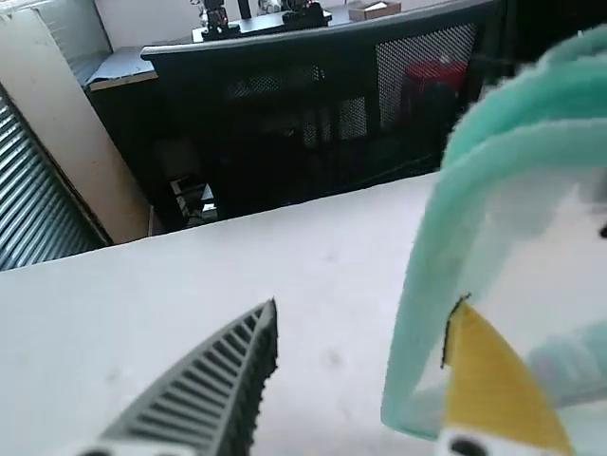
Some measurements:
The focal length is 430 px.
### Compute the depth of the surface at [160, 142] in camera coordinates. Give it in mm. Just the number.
1568

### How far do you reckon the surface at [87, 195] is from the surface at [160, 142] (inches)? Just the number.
22.5

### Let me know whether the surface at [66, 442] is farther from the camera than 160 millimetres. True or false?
true

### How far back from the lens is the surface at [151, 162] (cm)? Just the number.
156.2

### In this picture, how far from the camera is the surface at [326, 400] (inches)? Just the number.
12.2

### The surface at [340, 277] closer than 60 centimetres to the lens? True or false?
true

